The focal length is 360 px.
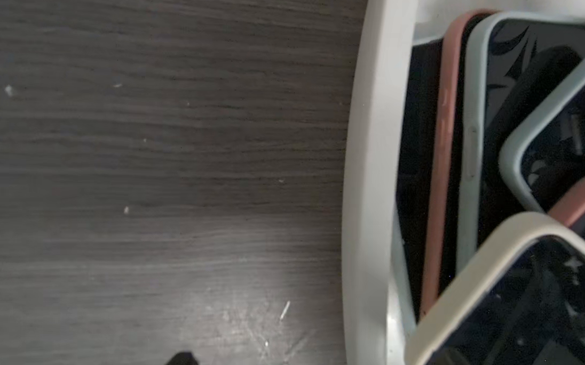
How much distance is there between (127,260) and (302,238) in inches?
2.90

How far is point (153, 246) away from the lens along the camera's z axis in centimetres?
15.2

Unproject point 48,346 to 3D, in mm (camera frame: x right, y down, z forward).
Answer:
(-97, 61, 149)

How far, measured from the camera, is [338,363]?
0.175 meters

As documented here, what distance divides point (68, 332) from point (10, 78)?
94 mm

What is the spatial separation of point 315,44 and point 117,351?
0.485 feet

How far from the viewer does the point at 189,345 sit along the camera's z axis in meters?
0.160

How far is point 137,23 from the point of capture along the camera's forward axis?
0.460 feet

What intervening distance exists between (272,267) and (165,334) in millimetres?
52

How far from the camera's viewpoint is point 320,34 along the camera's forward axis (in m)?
0.154

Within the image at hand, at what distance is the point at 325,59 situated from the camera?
6.15 inches

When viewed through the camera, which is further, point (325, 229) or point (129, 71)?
point (325, 229)

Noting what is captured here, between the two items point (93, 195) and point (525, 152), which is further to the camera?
point (93, 195)

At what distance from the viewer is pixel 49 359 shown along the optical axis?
15.0 cm

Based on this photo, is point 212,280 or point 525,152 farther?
point 212,280

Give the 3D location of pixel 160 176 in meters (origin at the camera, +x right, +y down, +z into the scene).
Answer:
(-0.053, -0.003, 0.149)

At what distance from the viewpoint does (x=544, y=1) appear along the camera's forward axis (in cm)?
14.9

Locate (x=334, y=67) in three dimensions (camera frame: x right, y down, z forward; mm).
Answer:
(19, -48, 157)

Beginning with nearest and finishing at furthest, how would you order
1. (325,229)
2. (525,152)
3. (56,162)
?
(525,152) < (56,162) < (325,229)

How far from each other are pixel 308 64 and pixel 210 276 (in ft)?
0.317

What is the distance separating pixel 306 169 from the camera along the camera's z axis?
0.527ft

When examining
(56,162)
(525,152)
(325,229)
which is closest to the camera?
(525,152)

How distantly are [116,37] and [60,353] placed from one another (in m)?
0.120
